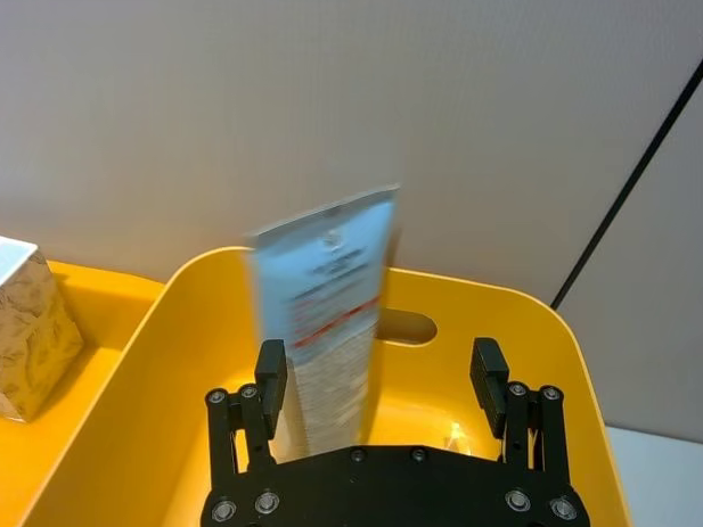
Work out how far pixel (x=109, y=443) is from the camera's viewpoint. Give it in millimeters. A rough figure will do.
About 186mm

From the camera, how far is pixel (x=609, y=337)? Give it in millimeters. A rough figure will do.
About 254mm

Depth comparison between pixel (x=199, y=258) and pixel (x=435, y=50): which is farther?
Pixel (x=199, y=258)

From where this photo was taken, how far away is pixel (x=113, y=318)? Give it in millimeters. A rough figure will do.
About 288mm

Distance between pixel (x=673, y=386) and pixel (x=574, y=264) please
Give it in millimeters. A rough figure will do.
About 127mm

